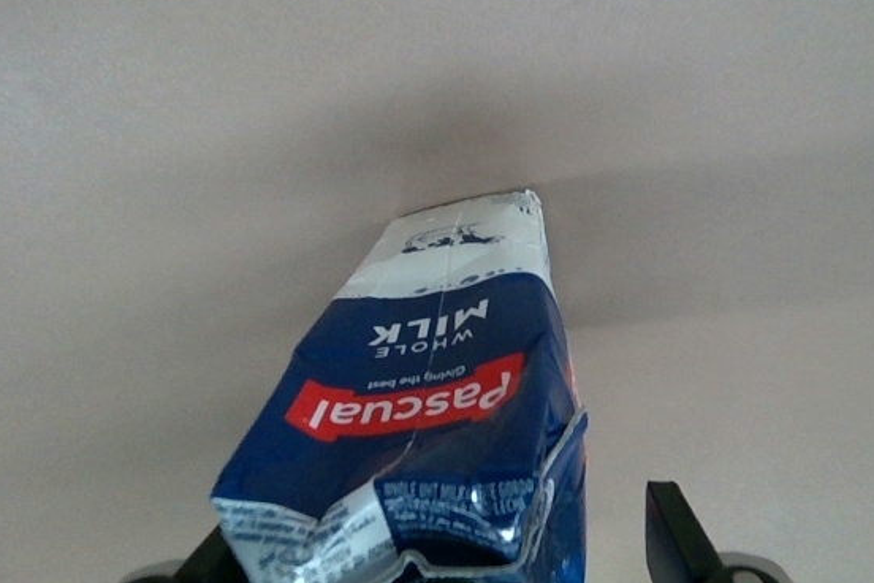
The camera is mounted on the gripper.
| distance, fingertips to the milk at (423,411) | 4.2 centimeters |
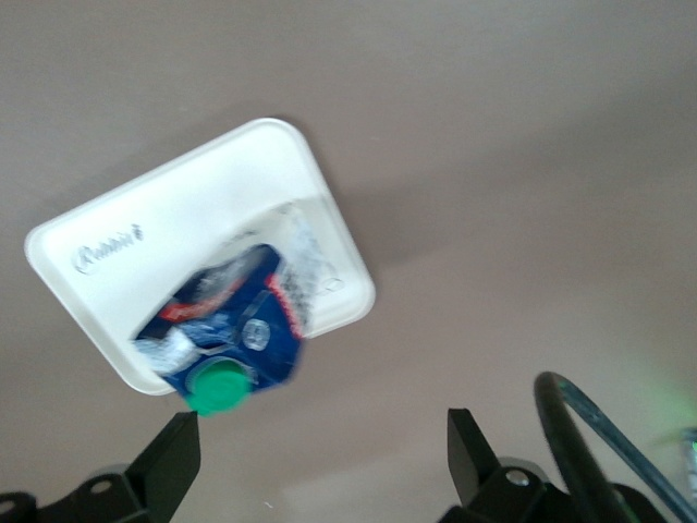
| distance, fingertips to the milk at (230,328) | 8.3 centimeters |
